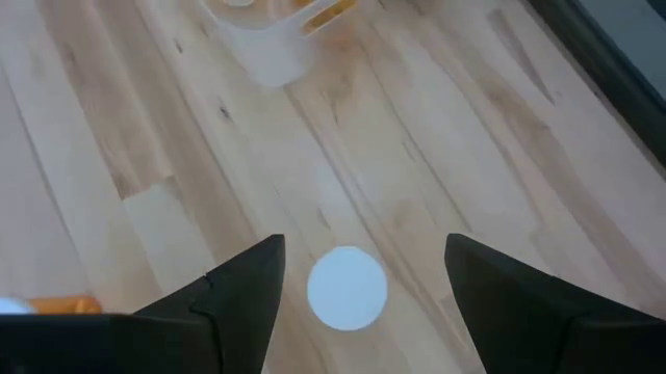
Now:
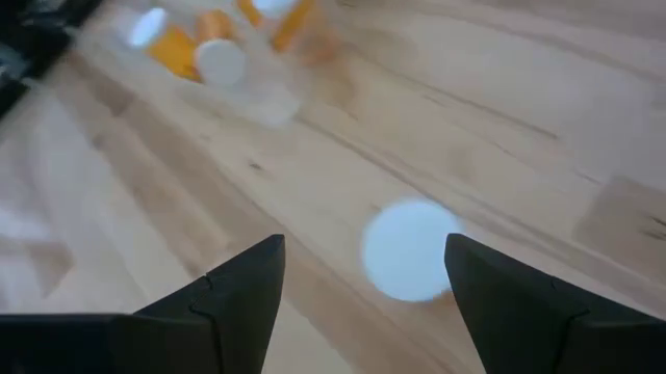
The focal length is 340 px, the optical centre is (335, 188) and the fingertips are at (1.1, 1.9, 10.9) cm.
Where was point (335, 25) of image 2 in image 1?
[360, 16]
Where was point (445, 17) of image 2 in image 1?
[446, 72]
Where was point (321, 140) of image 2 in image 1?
[299, 125]
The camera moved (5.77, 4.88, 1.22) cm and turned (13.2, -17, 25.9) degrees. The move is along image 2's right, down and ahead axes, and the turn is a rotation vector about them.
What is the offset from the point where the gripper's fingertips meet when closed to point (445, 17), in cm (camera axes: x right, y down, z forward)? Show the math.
Same point in image 1: (446, 72)
Lens distortion: small
Corrected for the turn = (446, 72) rotated by (-13.2, 17, -25.9) degrees = (505, 82)
Parallax in y = 82 - 17 = 65 px
Pixels from centre = 82 - 188 = -106 px
Depth = (focal length * move down - pixels from centre * move ahead) / parallax = (340 * 4.88 - (-106) * 1.22) / 65 = (1659.2 - (-129.32)) / 65 = 1788.52 / 65 = 27.5 cm
Right of the camera: about 9.1 cm
Down from the camera: about -14.1 cm
Offset = (right, down, depth) - fingertips = (9.1, -14.1, 27.5) - (1.1, 1.9, 10.9) = (8.0, -16.0, 16.6) cm
Would the fingertips close on that exact spot? no
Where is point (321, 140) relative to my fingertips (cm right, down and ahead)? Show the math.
Same point in image 1: (299, 125)
Lens distortion: small
Corrected for the turn = (299, 125) rotated by (-13.2, 17, -25.9) degrees = (391, 201)
Parallax in x = 391 - 321 = 70 px
Pixels from centre = 391 - 335 = 56 px
Depth = (focal length * move right - pixels from centre * move ahead) / parallax = (340 * 5.77 - 56 * 1.22) / 70 = (1961.8 - 68.32) / 70 = 1893.48 / 70 = 27.0 cm
Right of the camera = (x - centre x) * depth / focal length = (321 - 335) * 27.0 / 340 = -1.1 cm
Down from the camera = (y - centre y) * depth / focal length = (140 - 188) * 27.0 / 340 = -3.8 cm
Offset = (right, down, depth) - fingertips = (-1.1, -3.8, 27.0) - (1.1, 1.9, 10.9) = (-2.2, -5.7, 16.1) cm
Would the fingertips close on that exact spot? no
